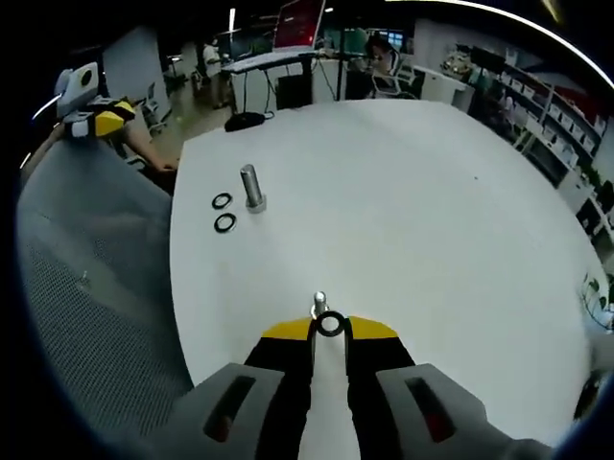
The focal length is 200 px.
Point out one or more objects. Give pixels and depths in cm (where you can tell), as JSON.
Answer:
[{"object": "white worktop", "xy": [412, 201], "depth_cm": 30.3}, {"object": "dark washer", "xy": [330, 324], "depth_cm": 19.2}, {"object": "small threaded stud", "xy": [318, 304]}, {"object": "larger stud", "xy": [254, 186], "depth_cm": 25.5}]

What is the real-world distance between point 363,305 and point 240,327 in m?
0.14

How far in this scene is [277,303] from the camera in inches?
8.13

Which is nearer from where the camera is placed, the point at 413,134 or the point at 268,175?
the point at 268,175

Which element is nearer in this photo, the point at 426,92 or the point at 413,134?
the point at 413,134

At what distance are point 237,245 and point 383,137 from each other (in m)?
0.40

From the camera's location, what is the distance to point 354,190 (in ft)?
1.03

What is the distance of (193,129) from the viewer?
259.9 cm

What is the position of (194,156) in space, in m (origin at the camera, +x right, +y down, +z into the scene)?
(-0.311, -0.180, 0.398)

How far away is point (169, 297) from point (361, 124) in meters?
0.56

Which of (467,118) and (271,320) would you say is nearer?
(271,320)

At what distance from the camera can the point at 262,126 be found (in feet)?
1.55

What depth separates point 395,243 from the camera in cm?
25.5

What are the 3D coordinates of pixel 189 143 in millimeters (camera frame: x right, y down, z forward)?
(-380, -250, 450)

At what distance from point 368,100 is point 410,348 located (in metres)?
0.77

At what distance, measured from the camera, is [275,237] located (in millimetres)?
259

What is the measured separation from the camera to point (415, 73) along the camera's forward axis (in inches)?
104.49

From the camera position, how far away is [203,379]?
0.478 feet
